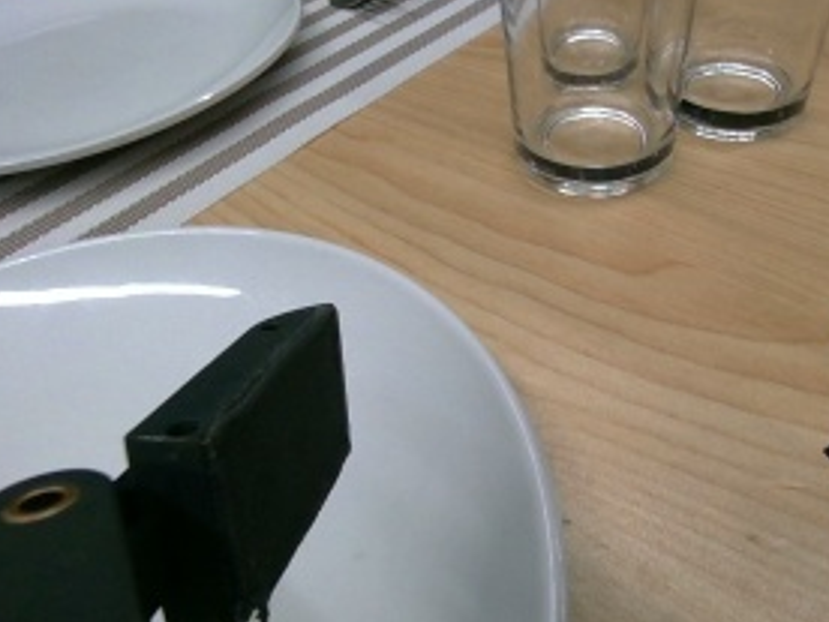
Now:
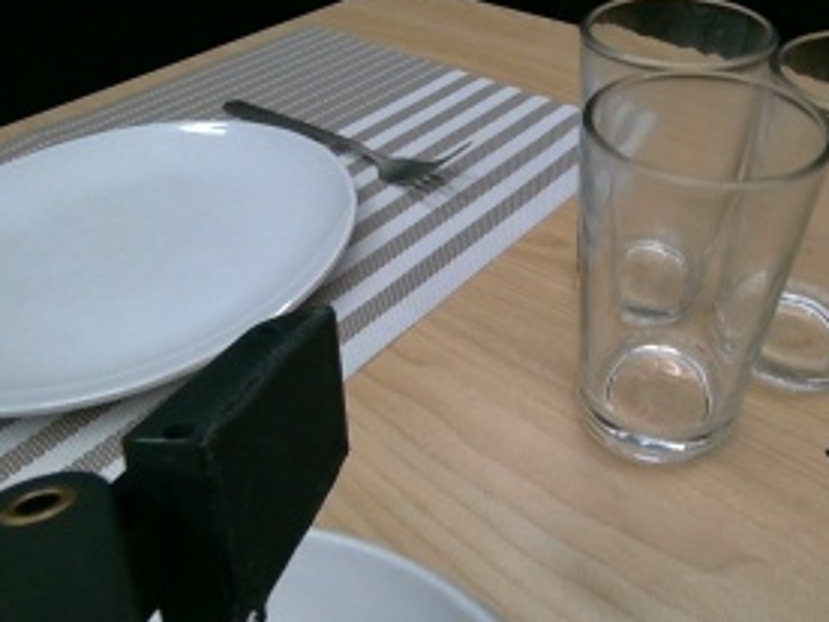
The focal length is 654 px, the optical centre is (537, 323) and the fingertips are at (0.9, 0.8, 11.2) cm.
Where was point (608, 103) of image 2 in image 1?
out of view
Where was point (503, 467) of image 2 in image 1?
[441, 209]
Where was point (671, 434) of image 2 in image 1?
[605, 170]
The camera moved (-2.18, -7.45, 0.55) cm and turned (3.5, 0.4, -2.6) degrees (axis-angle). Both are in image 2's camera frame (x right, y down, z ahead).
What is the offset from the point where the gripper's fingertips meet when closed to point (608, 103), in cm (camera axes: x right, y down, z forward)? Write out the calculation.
Same point in image 1: out of view, so can't triangulate
Depth ≈ 17.6 cm
Right of the camera = (x - centre x) * depth / focal length = (608 - 537) * 17.6 / 654 = 1.9 cm
Down from the camera = (y - centre y) * depth / focal length = (103 - 323) * 17.6 / 654 = -5.9 cm
Offset = (right, down, depth) - fingertips = (1.9, -5.9, 17.6) - (0.9, 0.8, 11.2) = (1.0, -6.7, 6.4) cm
Would the fingertips close on that exact spot? no
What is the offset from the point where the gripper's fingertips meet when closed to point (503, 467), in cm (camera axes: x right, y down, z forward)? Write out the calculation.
Same point in image 1: (441, 209)
Lens distortion: small
Without the rotation = (441, 209) rotated by (-3.5, -0.4, 2.6) degrees = (442, 245)
Shift in y = 245 - 467 = -222 px
Pixels from centre = 245 - 323 = -78 px
Depth = (focal length * move down - pixels from centre * move ahead) / shift = (654 * (-7.45) - (-78) * 0.55) / (-222) = (-4872.3 - (-42.9)) / (-222) = -4829.4 / (-222) = 21.8 cm
Right of the camera = (x - centre x) * depth / focal length = (503 - 537) * 21.8 / 654 = -1.1 cm
Down from the camera = (y - centre y) * depth / focal length = (467 - 323) * 21.8 / 654 = 4.8 cm
Offset = (right, down, depth) - fingertips = (-1.1, 4.8, 21.8) - (0.9, 0.8, 11.2) = (-2.0, 4.0, 10.6) cm
Would the fingertips close on that exact spot? no
